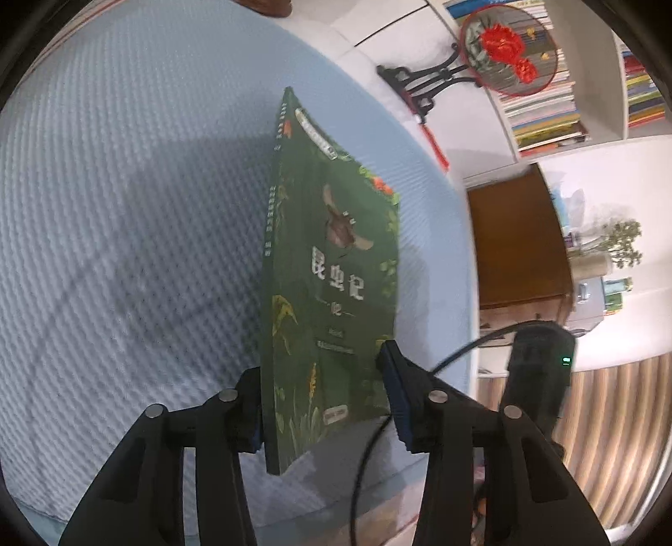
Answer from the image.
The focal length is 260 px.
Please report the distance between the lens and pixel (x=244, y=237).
0.139 m

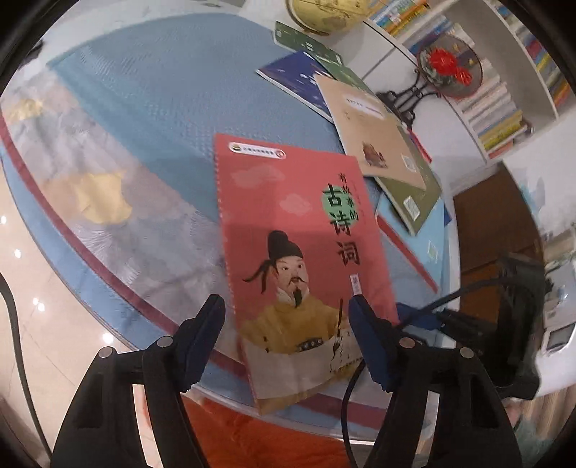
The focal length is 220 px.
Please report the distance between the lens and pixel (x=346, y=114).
0.278 m

